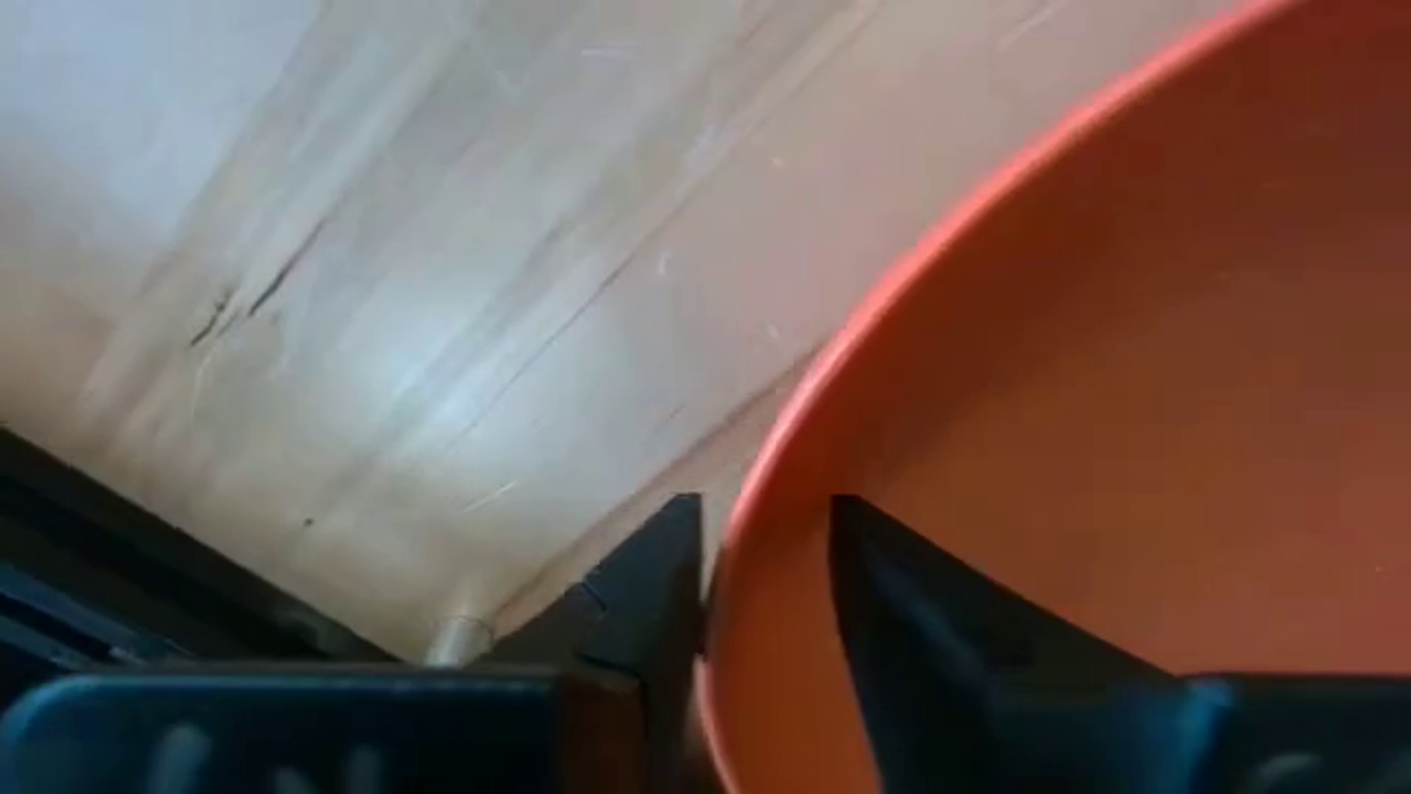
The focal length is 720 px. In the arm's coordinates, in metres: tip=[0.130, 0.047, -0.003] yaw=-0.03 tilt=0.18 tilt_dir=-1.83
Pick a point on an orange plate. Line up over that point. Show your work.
Orange plate: pixel (1105, 393)
Going straight down, the gripper lands at: (776, 527)
Gap right in the picture ≈ 0.049 m
Gap up in the picture ≈ 0.018 m
Picture right, in the arm's axes = (cos(yaw), sin(yaw)) = (cos(-0.03), sin(-0.03)) = (1.000, -0.030)
Picture up, in the arm's axes = (-sin(yaw), cos(yaw)) = (0.030, 1.000)
Move = gap right × picture right + gap up × picture up = 0.049 × (1.000, -0.030) + 0.018 × (0.030, 1.000) = (0.050, 0.017) m
Goal = tip + move = (0.130, 0.047) + (0.050, 0.017) = (0.180, 0.064) m
Length of the move = √(0.050² + 0.017²) = 0.053 m
Lined up to begin with (within 0.02 m)? 0.053 ≥ 0.02, so no
